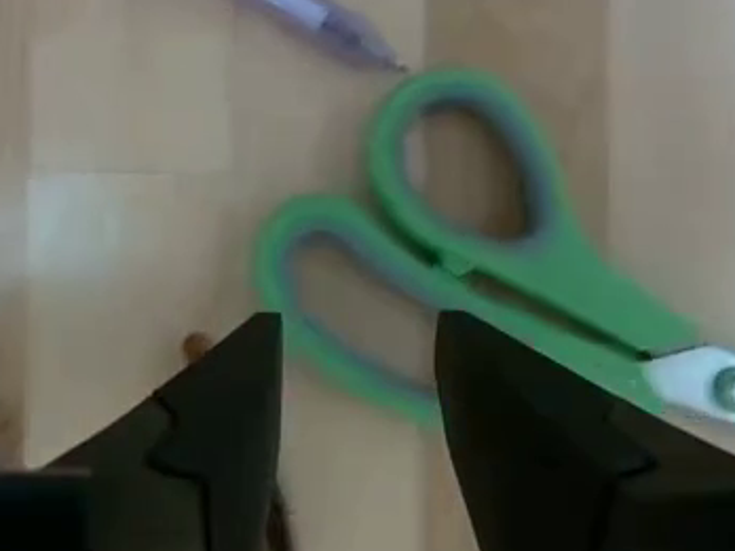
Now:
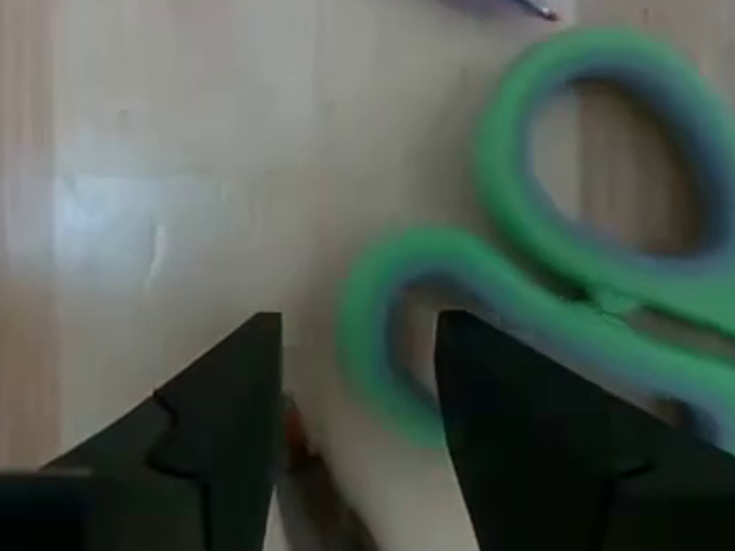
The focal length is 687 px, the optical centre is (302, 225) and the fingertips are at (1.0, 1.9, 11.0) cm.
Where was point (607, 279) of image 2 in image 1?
[453, 251]
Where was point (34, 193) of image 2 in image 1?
[13, 186]
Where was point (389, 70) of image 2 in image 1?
[285, 101]
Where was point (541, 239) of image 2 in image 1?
[410, 219]
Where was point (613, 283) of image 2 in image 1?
[457, 254]
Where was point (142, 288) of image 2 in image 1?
[97, 266]
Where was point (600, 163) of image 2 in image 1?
[447, 168]
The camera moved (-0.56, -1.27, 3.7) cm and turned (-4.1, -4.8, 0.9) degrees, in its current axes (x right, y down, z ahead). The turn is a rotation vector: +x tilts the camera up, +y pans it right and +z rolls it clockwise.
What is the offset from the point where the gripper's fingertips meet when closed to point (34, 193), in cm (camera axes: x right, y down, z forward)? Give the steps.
Same point in image 1: (13, 186)
Lens distortion: small
Without the rotation = (13, 186) rotated by (4.1, 4.8, -0.9) degrees = (76, 142)
Shift in y = 142 − 193 = -51 px
Pixels from centre = 142 − 225 = -83 px
Depth = (focal length × move down − pixels from centre × move ahead) / shift = (687 × (-1.27) − (-83) × 3.7) / (-51) = (-872.49 − (-307.1)) / (-51) = -565.39 / (-51) = 11.1 cm
Right of the camera = (x − centre x) × depth / focal length = (34 − 302) × 11.1 / 687 = -4.3 cm
Down from the camera = (y − centre y) × depth / focal length = (193 − 225) × 11.1 / 687 = -0.5 cm
From the fingertips = (right, down, depth) − fingertips = (-4.3, -0.5, 11.1) − (1.0, 1.9, 11.0) = (-5.3, -2.4, 0.1) cm
Between the fingers? no
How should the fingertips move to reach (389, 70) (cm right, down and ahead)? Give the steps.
Same point in image 1: (285, 101)
Lens distortion: small
Without the rotation = (285, 101) rotated by (4.1, 4.8, -0.9) degrees = (340, 49)
Shift in x = 340 − 389 = -49 px
Pixels from centre = 340 − 302 = 38 px
Depth = (focal length × move right − pixels from centre × move ahead) / shift = (687 × (-0.56) − 38 × 3.7) / (-49) = (-384.72 − 140.6) / (-49) = -525.32 / (-49) = 10.7 cm
Right of the camera = (x − centre x) × depth / focal length = (389 − 302) × 10.7 / 687 = 1.4 cm
Down from the camera = (y − centre y) × depth / focal length = (70 − 225) × 10.7 / 687 = -2.4 cm
From the fingertips = (right, down, depth) − fingertips = (1.4, -2.4, 10.7) − (1.0, 1.9, 11.0) = (0.4, -4.3, -0.3) cm
Between the fingers? no
